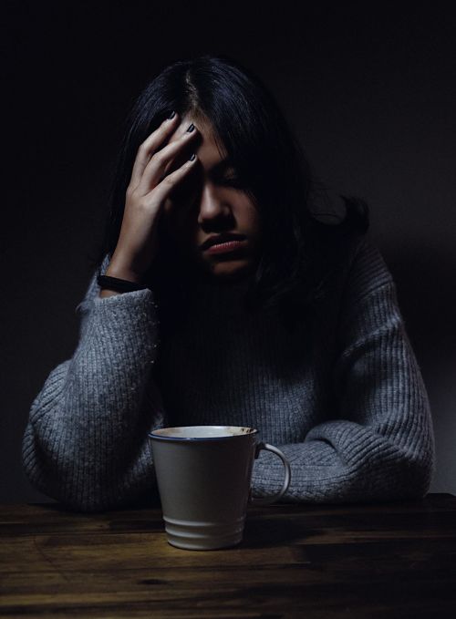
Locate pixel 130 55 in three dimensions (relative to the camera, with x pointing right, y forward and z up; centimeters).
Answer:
(-19, 141, 50)

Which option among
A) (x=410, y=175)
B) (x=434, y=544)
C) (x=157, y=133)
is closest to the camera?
(x=434, y=544)

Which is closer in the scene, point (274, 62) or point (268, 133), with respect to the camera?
point (268, 133)

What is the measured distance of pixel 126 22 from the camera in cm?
140

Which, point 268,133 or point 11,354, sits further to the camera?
point 11,354

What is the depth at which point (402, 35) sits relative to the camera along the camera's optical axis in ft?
4.49

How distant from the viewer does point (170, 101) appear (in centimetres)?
107

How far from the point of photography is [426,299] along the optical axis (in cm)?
138

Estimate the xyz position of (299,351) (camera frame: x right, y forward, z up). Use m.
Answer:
(0.12, 1.16, -0.07)

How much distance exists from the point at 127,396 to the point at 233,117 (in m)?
0.42

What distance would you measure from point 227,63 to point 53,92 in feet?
1.54

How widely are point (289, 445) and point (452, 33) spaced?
0.87 metres

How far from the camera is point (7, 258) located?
56.9 inches

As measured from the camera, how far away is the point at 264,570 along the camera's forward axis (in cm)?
60

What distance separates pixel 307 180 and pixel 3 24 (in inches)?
27.5

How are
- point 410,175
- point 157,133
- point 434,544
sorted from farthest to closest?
point 410,175
point 157,133
point 434,544

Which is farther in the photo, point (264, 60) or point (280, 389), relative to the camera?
point (264, 60)

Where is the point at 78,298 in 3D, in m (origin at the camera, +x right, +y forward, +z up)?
(-0.30, 1.45, 0.02)

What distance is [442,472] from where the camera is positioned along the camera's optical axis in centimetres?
140

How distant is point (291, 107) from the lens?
1399mm

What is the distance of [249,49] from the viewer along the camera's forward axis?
1396 mm

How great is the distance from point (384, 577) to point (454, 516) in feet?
0.79

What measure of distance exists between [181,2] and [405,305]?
28.6 inches
